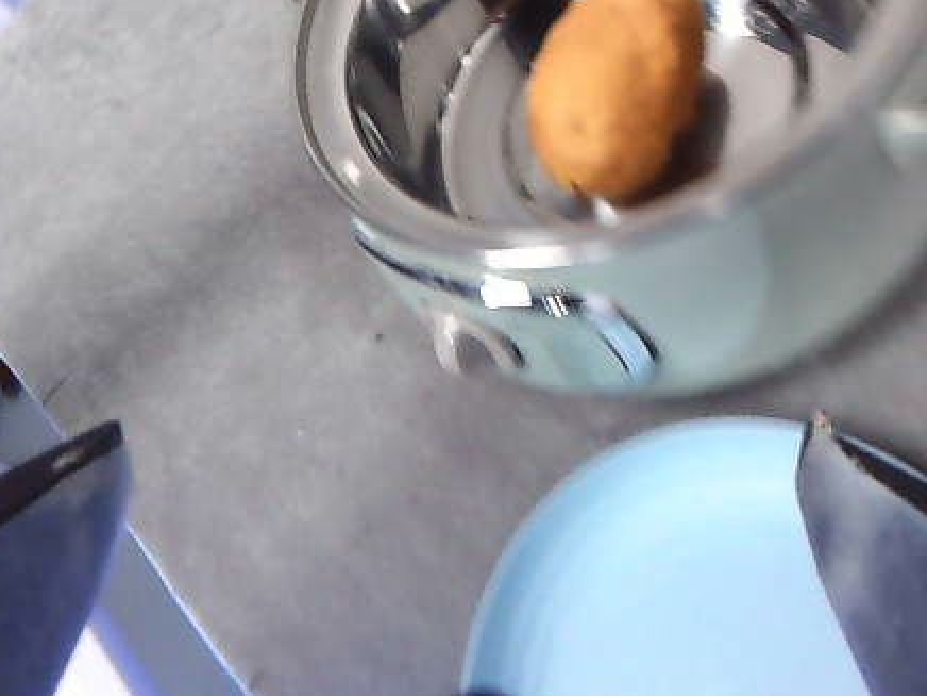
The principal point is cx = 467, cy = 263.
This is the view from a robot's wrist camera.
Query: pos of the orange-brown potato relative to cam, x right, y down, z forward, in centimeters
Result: (5.4, -6.5, 35.4)
